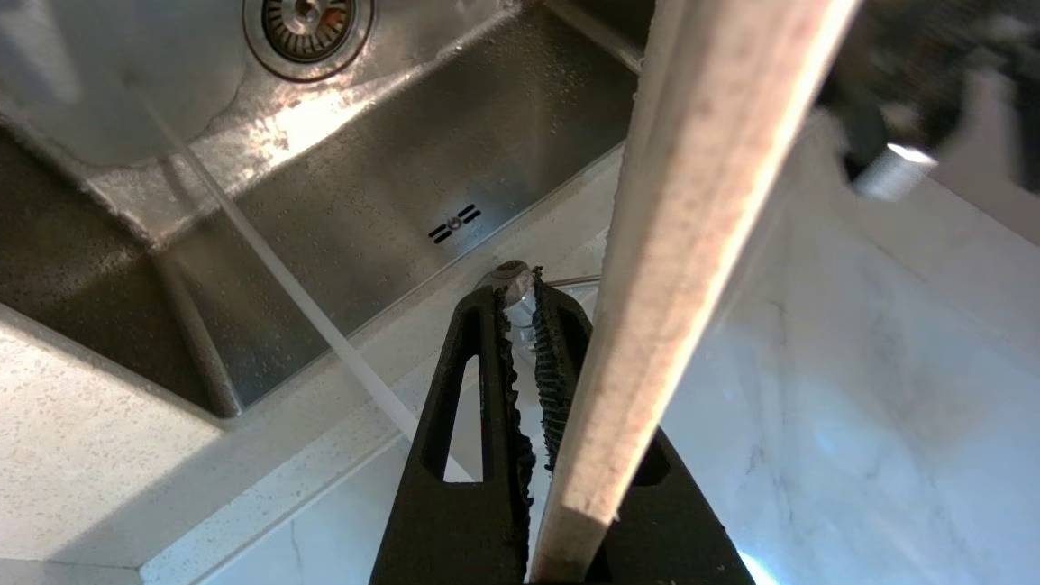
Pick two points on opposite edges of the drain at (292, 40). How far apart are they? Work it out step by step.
Real span ≈ 10.5 cm
Edge pixels: (248, 40), (365, 40)
Span in the image = 365 − 248 = 117 px
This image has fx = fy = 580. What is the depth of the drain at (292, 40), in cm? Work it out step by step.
Distance = focal length × real span / span in the image = 580 × 10.5 / 117 = 52.1 cm
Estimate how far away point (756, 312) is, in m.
0.553
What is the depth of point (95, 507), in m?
0.422
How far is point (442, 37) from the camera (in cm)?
57.4
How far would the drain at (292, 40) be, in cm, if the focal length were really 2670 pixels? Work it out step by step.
Distance = focal length × real span / span in the image = 2670 × 10.5 / 117 = 239.6 cm
